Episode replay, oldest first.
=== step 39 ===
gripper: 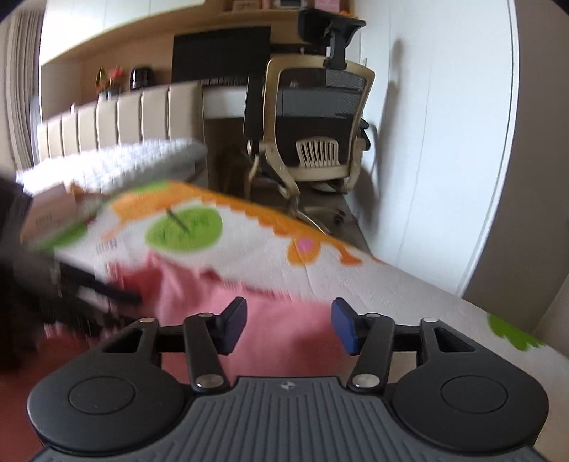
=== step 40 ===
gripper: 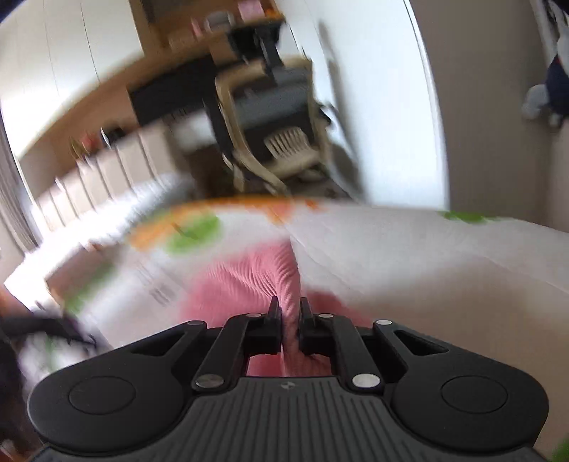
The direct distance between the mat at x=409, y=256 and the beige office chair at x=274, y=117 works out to 104 cm.
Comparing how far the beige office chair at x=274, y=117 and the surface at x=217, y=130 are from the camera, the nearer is the surface at x=217, y=130.
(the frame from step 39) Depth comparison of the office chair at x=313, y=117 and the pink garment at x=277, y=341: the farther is the office chair.
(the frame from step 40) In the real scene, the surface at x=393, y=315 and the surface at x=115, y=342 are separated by 37 cm, point to point.
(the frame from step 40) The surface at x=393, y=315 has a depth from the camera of 22 cm.
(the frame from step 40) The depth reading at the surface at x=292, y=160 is 117 cm.
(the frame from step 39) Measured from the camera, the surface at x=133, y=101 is 123 cm away.
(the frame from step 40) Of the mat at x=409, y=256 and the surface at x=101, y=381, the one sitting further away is the mat at x=409, y=256.
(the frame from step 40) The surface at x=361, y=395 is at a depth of 5 cm.
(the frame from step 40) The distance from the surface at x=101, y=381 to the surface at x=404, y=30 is 72 cm.
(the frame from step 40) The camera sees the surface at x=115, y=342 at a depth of 31 cm.
